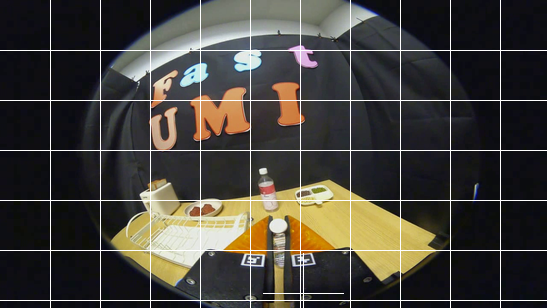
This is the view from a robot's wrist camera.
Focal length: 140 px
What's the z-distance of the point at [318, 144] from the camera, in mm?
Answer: 744 mm
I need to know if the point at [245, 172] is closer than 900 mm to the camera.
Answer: Yes
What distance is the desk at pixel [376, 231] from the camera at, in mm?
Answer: 249 mm
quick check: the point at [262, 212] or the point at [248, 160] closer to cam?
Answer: The point at [262, 212]
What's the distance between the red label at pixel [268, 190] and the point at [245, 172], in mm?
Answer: 292 mm
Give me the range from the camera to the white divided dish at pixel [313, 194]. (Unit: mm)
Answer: 527 mm
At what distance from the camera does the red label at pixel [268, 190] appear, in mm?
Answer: 464 mm
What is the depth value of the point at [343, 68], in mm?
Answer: 686 mm
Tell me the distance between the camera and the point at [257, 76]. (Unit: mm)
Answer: 667 mm
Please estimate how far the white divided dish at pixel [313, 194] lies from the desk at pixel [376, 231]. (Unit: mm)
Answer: 304 mm
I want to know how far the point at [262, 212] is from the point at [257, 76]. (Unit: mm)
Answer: 799 mm
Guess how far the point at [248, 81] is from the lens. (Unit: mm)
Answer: 665 mm
